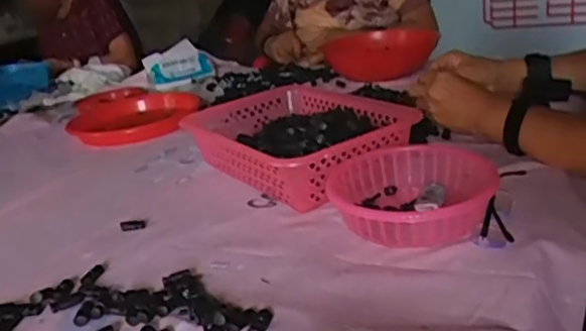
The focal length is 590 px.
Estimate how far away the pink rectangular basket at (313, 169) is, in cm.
79.4
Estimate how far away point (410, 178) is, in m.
0.596
